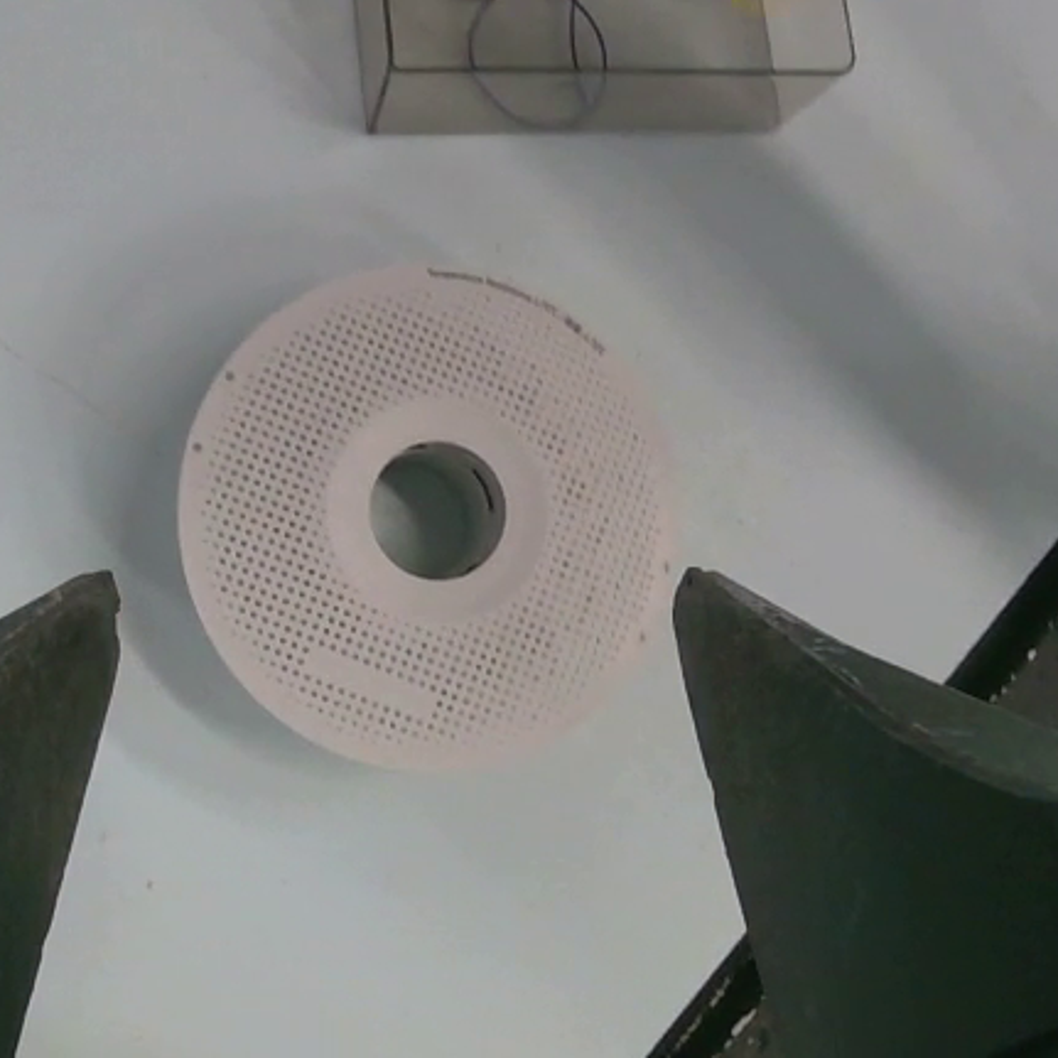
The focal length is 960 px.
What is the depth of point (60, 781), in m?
0.124
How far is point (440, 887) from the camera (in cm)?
42.1
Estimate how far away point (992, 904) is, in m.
0.069
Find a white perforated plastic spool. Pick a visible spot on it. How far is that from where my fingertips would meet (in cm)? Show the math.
Where the fingertips would meet: at (394, 590), depth ~ 14.9 cm
White perforated plastic spool: at (393, 666), depth ~ 36.5 cm
Forward = object depth - fingertip depth = 36.5 - 14.9 = 21.6 cm
Right of the fingertips ~ -0.3 cm
Down from the fingertips ~ 5.5 cm
Distance = sqrt(forward**2 + right**2 + down**2) = sqrt(21.6**2 + (-0.3)**2 + 5.5**2) = 22.3 cm
